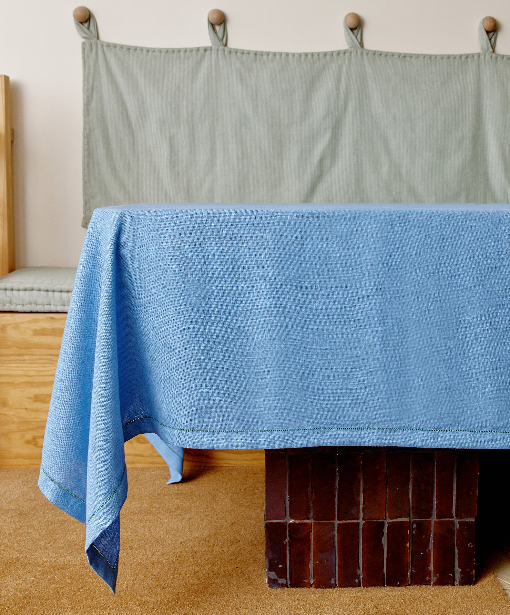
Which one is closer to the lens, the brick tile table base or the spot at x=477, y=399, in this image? The spot at x=477, y=399
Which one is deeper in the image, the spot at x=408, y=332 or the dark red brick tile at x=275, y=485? The dark red brick tile at x=275, y=485
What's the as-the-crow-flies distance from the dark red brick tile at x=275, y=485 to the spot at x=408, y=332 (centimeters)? 47 centimeters
